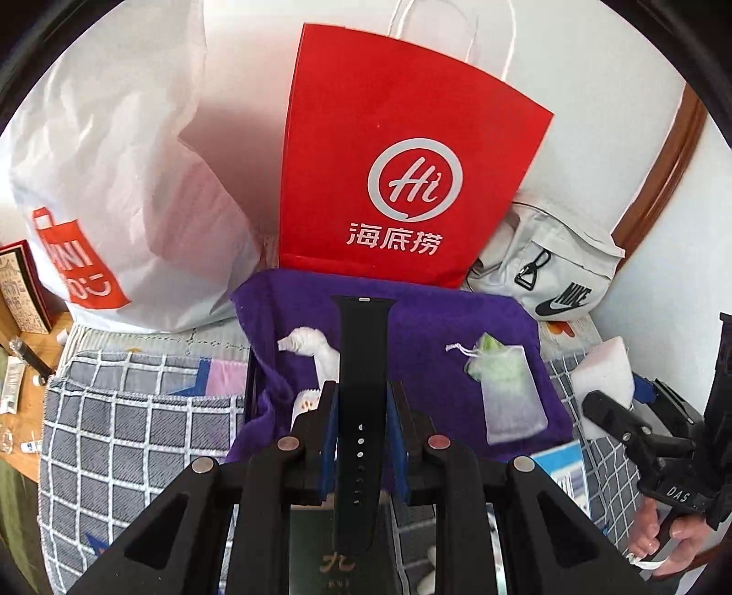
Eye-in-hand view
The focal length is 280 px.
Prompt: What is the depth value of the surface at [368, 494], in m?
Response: 0.106

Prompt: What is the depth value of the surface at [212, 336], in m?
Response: 0.256

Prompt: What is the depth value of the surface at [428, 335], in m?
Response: 0.316

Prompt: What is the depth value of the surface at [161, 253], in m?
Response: 0.146

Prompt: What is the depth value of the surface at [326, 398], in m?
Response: 0.106

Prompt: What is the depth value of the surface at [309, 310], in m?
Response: 0.287

